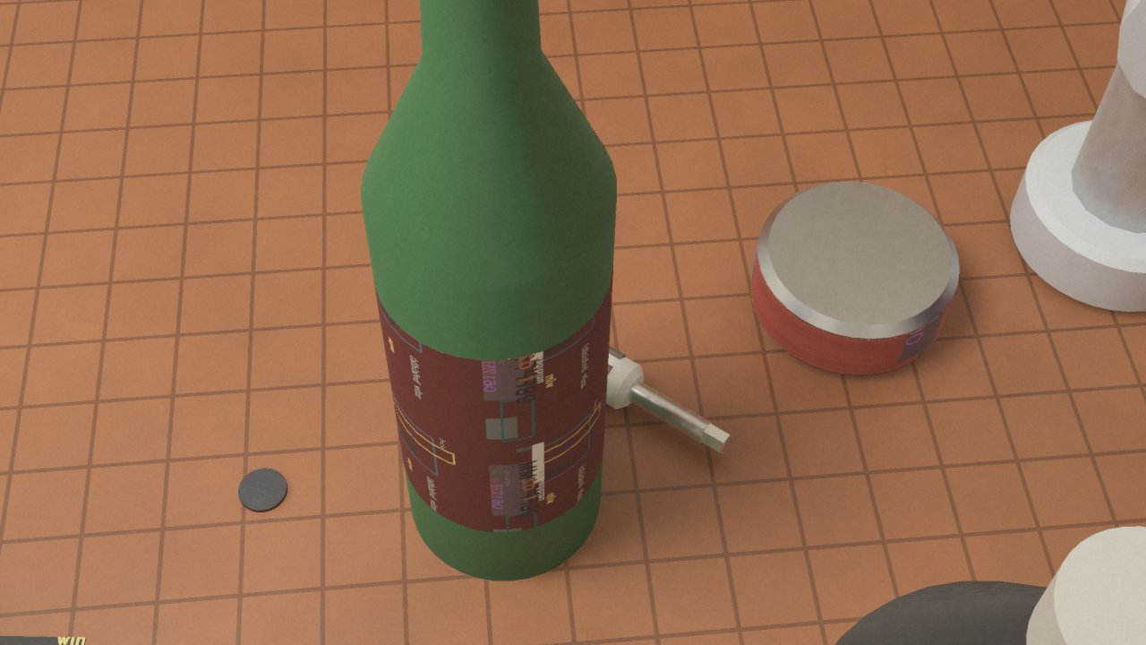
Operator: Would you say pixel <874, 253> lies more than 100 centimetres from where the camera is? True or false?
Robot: False.
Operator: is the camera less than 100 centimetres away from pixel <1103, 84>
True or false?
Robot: True.
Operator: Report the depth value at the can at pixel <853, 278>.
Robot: 60.3 centimetres.
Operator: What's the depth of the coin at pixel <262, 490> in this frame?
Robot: 57.9 centimetres.
